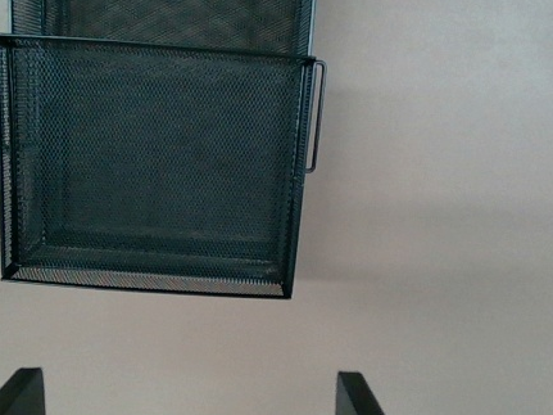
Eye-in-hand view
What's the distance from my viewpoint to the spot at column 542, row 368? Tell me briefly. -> The spot at column 542, row 368 appears at a camera distance of 25.1 in.
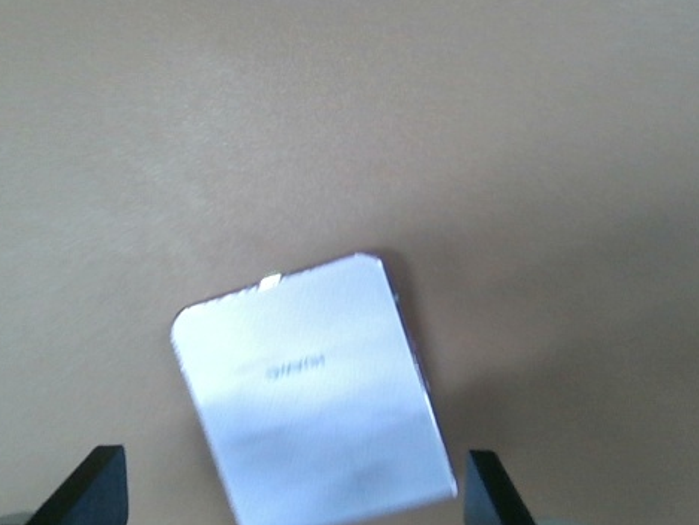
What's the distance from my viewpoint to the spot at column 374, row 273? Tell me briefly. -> The spot at column 374, row 273 appears at a camera distance of 7.5 in.
